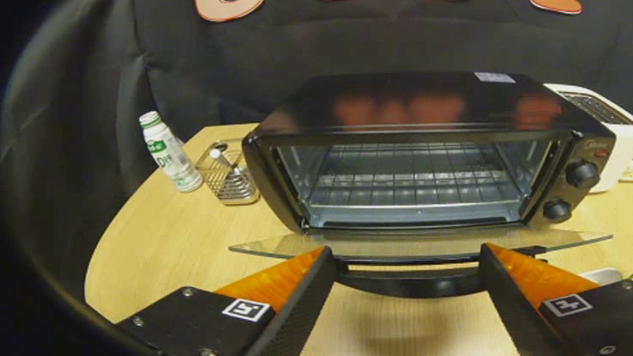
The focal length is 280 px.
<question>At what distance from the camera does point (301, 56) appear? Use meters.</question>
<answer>0.664</answer>
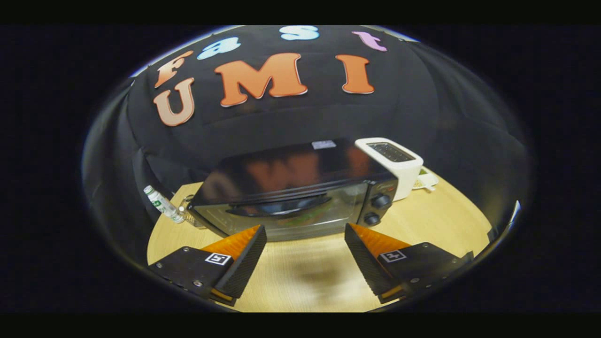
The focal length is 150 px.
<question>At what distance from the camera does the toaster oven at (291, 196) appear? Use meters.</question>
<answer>0.213</answer>
